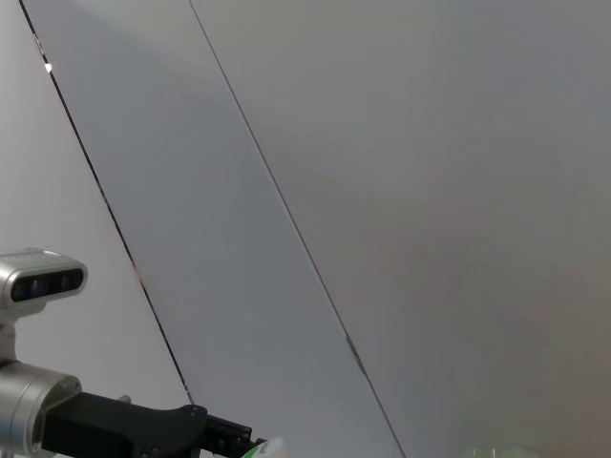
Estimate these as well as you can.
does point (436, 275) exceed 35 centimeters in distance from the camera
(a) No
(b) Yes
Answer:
b
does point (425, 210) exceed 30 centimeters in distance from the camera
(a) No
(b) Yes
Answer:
b
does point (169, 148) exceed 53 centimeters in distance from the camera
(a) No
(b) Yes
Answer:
b
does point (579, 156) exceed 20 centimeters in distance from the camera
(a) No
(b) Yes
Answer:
b
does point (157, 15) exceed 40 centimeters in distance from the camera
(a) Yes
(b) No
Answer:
a
